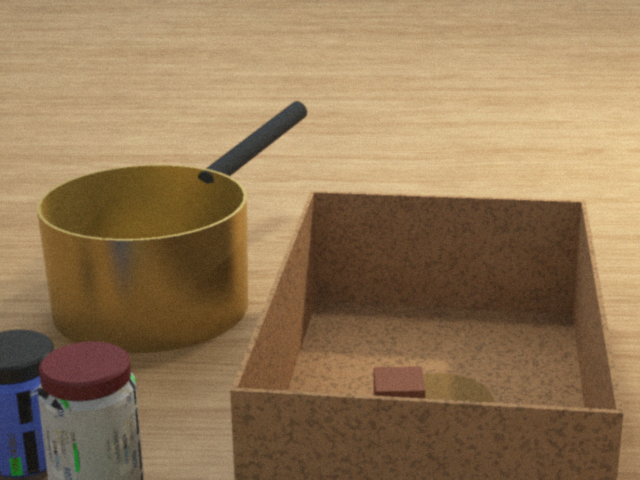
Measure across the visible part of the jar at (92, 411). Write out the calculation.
Physical span ≈ 6.7 cm
Edges: (41, 416), (137, 408)
Span in the image = √((137 − 41)² + (416 − 408)²) = 96 px
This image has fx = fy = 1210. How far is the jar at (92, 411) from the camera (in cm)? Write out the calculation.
Depth = focal length × physical span ÷ span in the image = 1210 × 6.7 ÷ 96 = 84.4 cm
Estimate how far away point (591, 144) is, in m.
1.645
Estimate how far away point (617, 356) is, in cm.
109.8
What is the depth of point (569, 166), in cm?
156.5
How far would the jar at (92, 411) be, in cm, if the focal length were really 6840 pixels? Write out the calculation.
Depth = focal length × physical span ÷ span in the image = 6840 × 6.7 ÷ 96 = 477.4 cm
